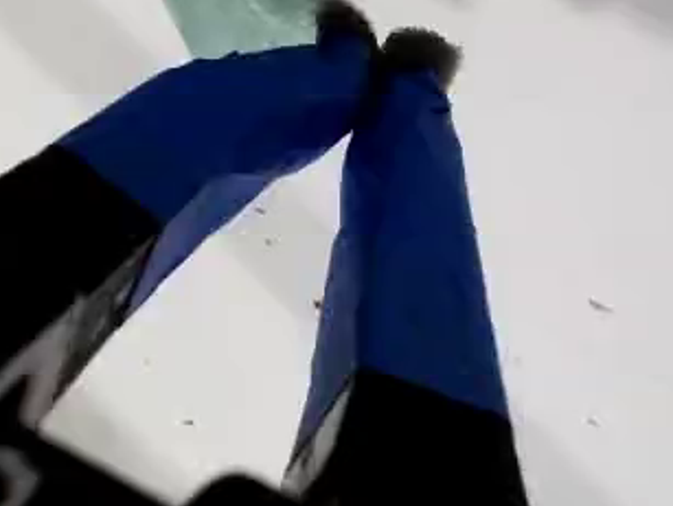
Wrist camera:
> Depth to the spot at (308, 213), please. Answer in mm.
245
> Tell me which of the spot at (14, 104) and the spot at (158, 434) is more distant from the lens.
spot at (158, 434)
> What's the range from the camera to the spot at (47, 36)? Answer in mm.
262
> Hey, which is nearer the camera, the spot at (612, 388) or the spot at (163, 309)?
spot at (612, 388)
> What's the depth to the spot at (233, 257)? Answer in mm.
268
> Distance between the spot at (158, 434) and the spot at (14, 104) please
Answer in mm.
114
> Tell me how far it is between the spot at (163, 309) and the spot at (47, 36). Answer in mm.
81
